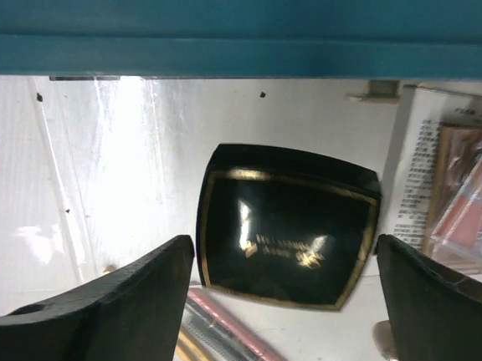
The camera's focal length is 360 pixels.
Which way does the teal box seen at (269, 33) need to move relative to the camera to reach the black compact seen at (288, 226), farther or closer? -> farther
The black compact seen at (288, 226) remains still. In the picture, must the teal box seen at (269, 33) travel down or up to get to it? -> down
